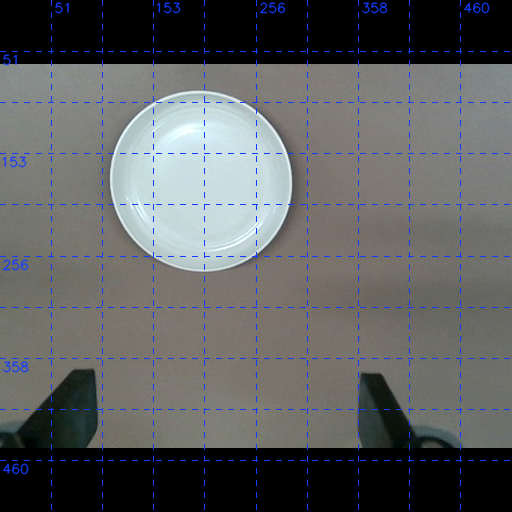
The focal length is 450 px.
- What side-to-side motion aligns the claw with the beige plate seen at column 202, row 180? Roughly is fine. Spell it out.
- Left by five centimetres.
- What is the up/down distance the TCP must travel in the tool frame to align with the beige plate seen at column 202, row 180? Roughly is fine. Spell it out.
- Up by six centimetres.
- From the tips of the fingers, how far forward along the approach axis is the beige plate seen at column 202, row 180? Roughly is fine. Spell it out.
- Thirty-six centimetres.
